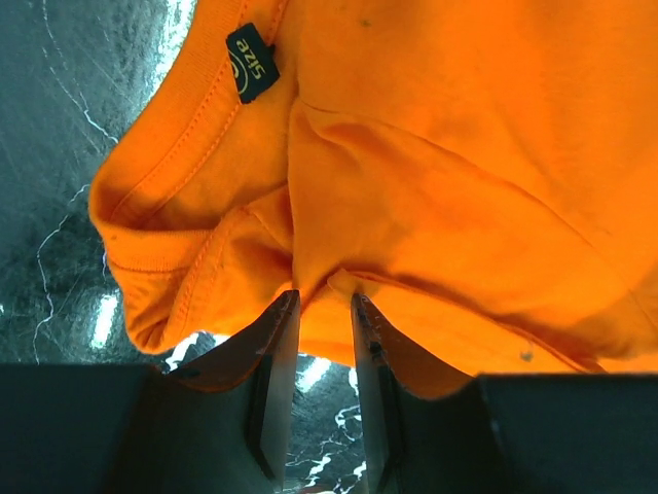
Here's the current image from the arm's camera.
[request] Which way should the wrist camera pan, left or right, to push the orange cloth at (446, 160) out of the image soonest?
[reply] Left.
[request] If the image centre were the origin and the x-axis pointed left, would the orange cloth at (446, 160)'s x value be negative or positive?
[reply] Negative.
